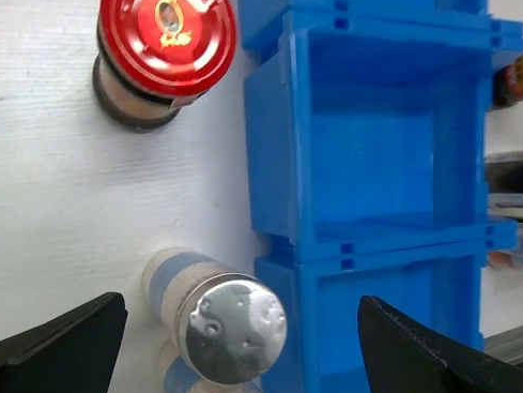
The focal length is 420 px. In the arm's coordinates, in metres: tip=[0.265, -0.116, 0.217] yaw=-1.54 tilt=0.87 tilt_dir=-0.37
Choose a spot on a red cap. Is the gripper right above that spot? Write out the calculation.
Red cap: pixel (172, 43)
Spot straight below the gripper: (143, 253)
Gap right in the image ≈ -0.007 m (measured in the arm's xy plane; from this camera angle, the point appears right of the landing spot)
Gap up in the image ≈ 0.111 m
Image right, in the arm's axes = (cos(yaw), sin(yaw)) = (cos(-1.54), sin(-1.54)) = (0.031, -1.000)
Image up, in the arm's axes = (-sin(yaw), cos(yaw)) = (1.000, 0.031)
Move = gap right · image right + gap up · image up = -0.007 · (0.031, -1.000) + 0.111 · (1.000, 0.031) = (0.111, 0.010) m
New position = tip + move = (0.265, -0.116) + (0.111, 0.010) = (0.376, -0.106) m
Length of the move = √(0.111² + 0.010²) = 0.111 m
Lined up (within 0.02 m)? 0.111 ≥ 0.02, so no
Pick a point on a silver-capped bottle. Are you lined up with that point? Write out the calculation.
Silver-capped bottle: pixel (225, 321)
Spot straight below the gripper: (143, 253)
Gap right in the image ≈ 0.015 m
Gap up in the image ≈ -0.022 m
Image right, in the arm's axes = (cos(yaw), sin(yaw)) = (cos(-1.54), sin(-1.54)) = (0.031, -1.000)
Image up, in the arm's axes = (-sin(yaw), cos(yaw)) = (1.000, 0.031)
Move = gap right · image right + gap up · image up = 0.015 · (0.031, -1.000) + (-0.022) · (1.000, 0.031) = (-0.022, -0.016) m
New position = tip + move = (0.265, -0.116) + (-0.022, -0.016) = (0.243, -0.132) m
Length of the move = √((-0.022)² + (-0.016)²) = 0.027 m
Lined up (within 0.02 m)? 0.027 ≥ 0.02, so no
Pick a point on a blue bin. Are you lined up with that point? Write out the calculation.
Blue bin: pixel (318, 383)
Spot straight below the gripper: (143, 253)
Gap right in the image ≈ 0.094 m
Gap up in the image ≈ -0.083 m
Image right, in the arm's axes = (cos(yaw), sin(yaw)) = (cos(-1.54), sin(-1.54)) = (0.031, -1.000)
Image up, in the arm's axes = (-sin(yaw), cos(yaw)) = (1.000, 0.031)
Move = gap right · image right + gap up · image up = 0.094 · (0.031, -1.000) + (-0.083) · (1.000, 0.031) = (-0.080, -0.097) m
New position = tip + move = (0.265, -0.116) + (-0.080, -0.097) = (0.185, -0.213) m
Length of the move = √((-0.080)² + (-0.097)²) = 0.126 m
Lined up (within 0.02 m)? 0.126 ≥ 0.02, so no
